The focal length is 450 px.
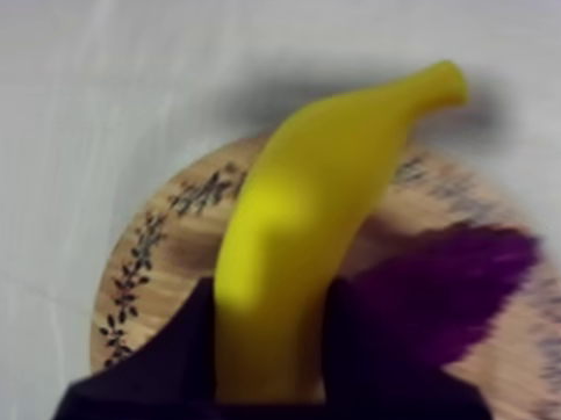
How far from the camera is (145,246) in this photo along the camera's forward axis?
0.897ft

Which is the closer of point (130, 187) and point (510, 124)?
point (510, 124)

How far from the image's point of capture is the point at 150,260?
0.895 feet

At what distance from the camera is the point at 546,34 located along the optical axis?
0.220 metres

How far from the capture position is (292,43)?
0.838 ft

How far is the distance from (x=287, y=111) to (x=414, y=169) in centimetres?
7.9

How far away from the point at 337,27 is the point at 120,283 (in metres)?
0.209

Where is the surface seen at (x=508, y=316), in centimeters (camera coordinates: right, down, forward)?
(12.4, 5.8, 21.9)

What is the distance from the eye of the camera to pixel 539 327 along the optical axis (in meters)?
0.212

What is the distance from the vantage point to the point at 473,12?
0.755 ft

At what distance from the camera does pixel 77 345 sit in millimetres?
296

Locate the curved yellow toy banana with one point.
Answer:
(329, 187)

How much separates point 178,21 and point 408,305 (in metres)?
0.223

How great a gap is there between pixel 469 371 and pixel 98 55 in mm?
318

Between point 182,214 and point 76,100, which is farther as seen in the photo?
point 76,100

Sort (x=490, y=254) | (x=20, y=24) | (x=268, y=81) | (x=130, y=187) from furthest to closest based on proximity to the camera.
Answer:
(x=20, y=24) → (x=130, y=187) → (x=268, y=81) → (x=490, y=254)

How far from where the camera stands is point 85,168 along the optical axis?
294 mm

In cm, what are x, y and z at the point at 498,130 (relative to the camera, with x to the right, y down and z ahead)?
(12.1, -4.4, 22.8)
